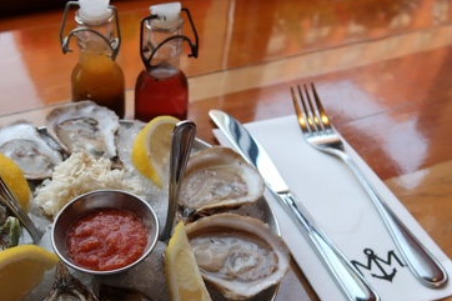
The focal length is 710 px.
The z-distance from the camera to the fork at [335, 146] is 597 mm.
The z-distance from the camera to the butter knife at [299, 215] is 531 mm.
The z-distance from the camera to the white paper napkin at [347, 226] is 532 mm.
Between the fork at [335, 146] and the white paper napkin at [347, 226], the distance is 92 mm.
